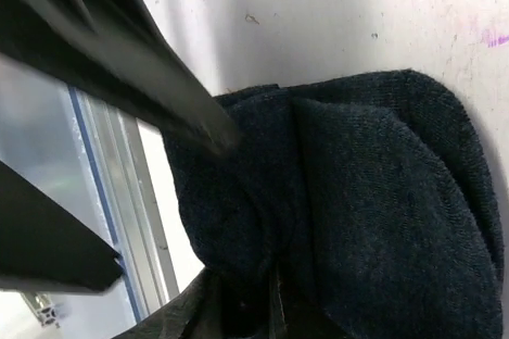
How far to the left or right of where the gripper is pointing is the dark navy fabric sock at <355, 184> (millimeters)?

right: 30 mm

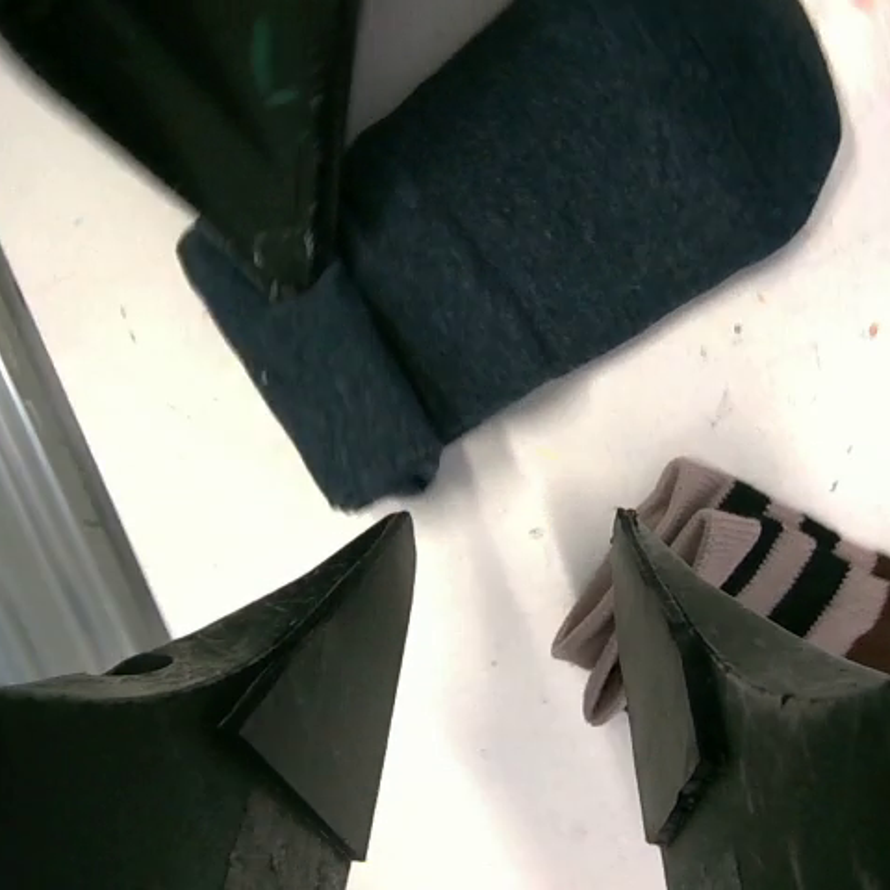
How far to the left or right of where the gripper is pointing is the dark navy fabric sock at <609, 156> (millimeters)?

right: 22 mm

